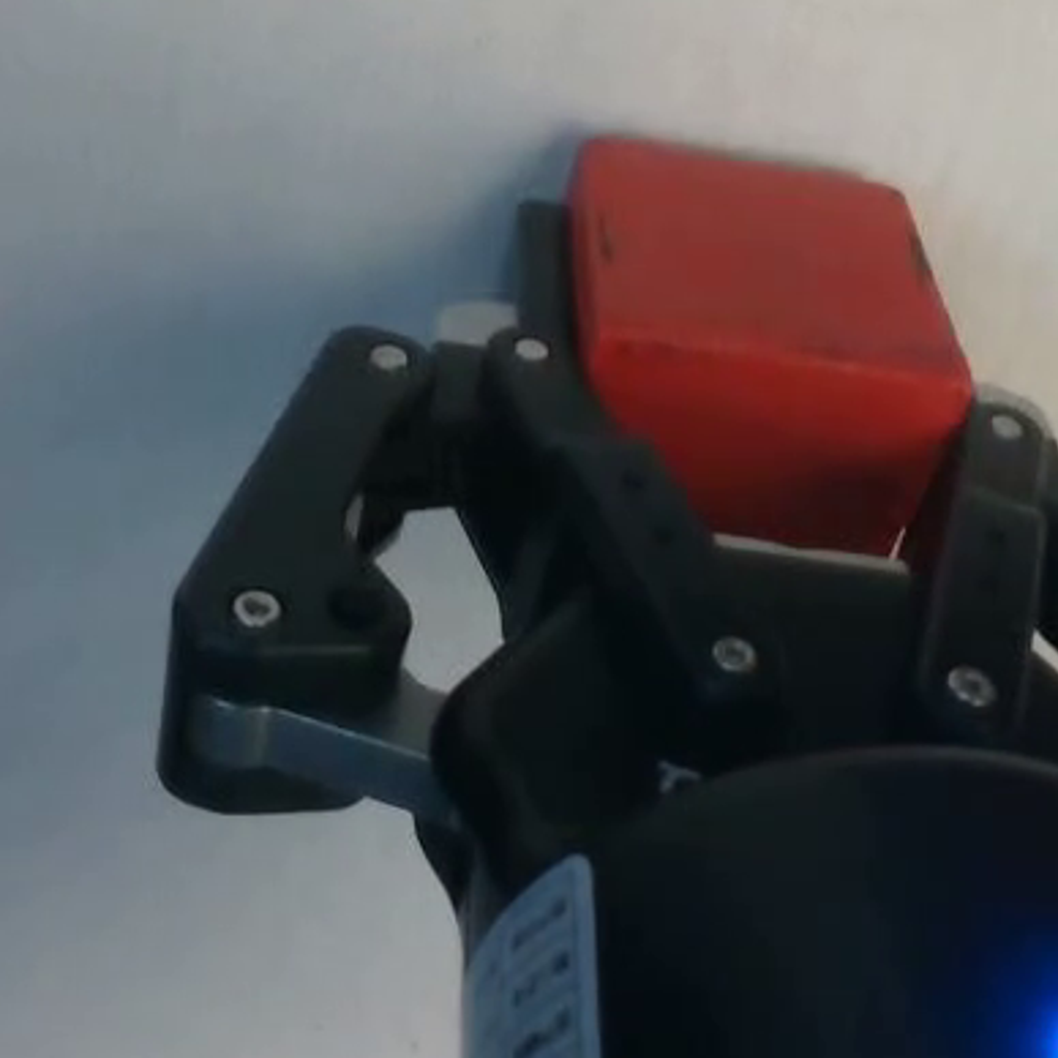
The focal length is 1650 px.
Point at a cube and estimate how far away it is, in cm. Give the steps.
Position in the image: (759, 334)
Edge pixels: (576, 320), (972, 383)
Size in the image = sqrt((972 - 576)^2 + (383 - 320)^2) = 401 px
True size: about 5.1 cm
Distance from the camera = focal length * true size / size in the image = 1650 * 5.1 / 401 = 21.0 cm
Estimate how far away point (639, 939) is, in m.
0.116
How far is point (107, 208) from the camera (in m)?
0.258
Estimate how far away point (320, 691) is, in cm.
15.8
